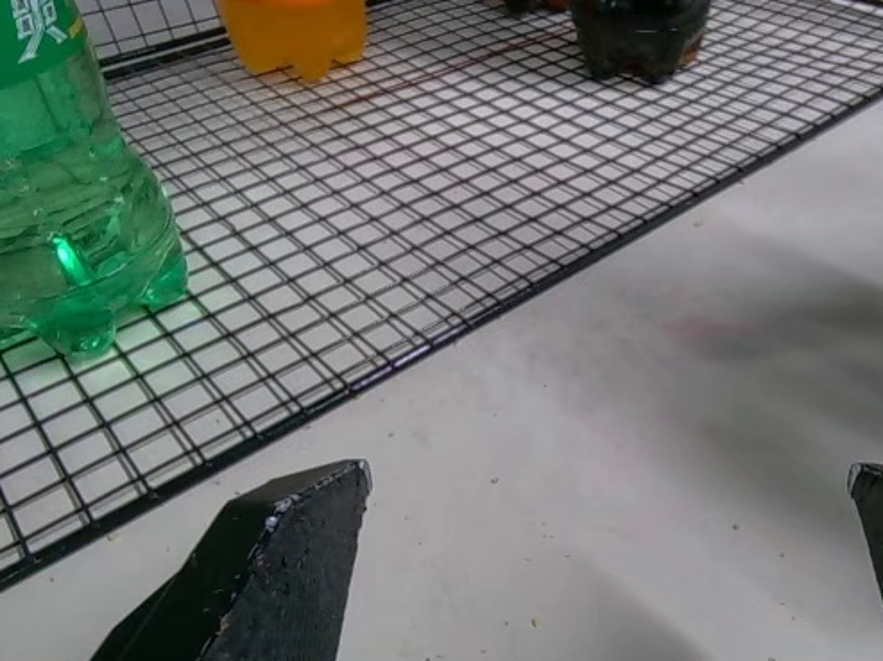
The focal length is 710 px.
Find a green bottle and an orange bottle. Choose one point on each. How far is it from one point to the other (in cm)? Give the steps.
Green bottle: at (76, 231), depth ≈ 17.3 cm
Orange bottle: at (303, 34), depth ≈ 29.7 cm
Difference in the image plane ≈ 11.9 cm
Depth difference = 29.7 − 17.3 = 12.4 cm
Straight-line distance = √(difference in the image plane² + depth difference²) = √(11.9² + 12.4²) = 17.2 cm
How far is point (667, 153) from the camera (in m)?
0.265
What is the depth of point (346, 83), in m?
0.317
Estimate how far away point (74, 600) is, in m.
0.138
